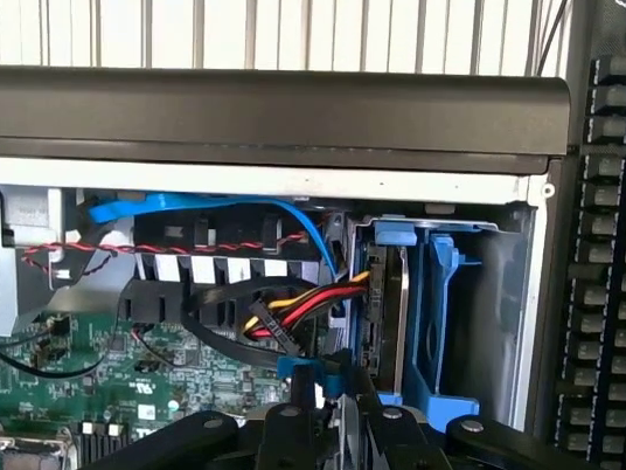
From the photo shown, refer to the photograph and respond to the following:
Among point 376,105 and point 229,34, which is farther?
point 229,34

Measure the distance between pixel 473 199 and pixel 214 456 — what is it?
130 mm

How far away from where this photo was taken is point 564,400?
331mm

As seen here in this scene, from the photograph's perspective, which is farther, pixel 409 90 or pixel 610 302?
pixel 610 302

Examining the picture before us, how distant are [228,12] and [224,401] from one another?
0.296 meters

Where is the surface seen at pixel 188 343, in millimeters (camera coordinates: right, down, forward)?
(-95, 82, 343)

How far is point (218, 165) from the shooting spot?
0.589 ft

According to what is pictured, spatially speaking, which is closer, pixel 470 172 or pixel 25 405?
pixel 470 172

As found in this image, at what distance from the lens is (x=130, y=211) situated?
19.5cm

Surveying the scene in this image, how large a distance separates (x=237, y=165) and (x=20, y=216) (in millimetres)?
157

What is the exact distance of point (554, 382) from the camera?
34.1 centimetres

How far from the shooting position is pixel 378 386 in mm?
203

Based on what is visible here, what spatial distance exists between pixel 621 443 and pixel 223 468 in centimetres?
34.4

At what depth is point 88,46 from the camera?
350mm

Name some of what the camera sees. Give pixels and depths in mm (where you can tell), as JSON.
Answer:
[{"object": "flat blue cable", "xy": [161, 204]}, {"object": "disk", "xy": [390, 324], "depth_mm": 201}, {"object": "black keyboard", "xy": [623, 260], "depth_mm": 317}]

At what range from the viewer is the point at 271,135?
0.575 ft

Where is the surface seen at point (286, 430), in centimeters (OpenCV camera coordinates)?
(-0.6, 4.2, 9.7)

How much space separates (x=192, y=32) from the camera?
1.146 ft
